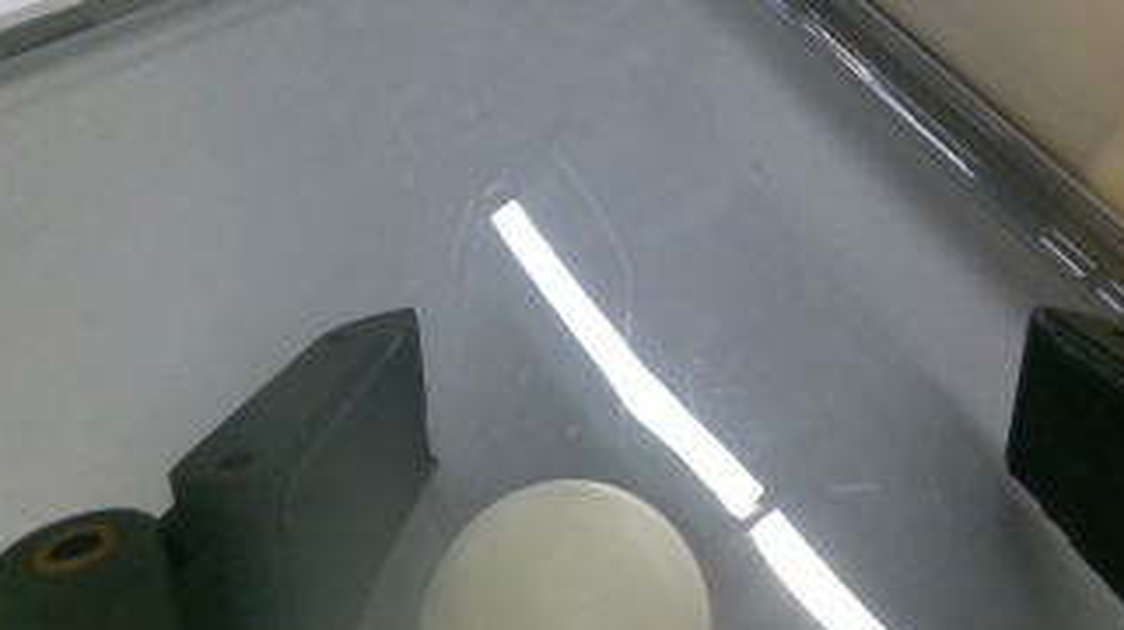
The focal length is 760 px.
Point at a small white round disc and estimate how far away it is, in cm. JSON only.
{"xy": [565, 628], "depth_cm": 9.4}
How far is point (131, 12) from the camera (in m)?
0.153
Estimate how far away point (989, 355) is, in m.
0.115
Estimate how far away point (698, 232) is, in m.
0.126
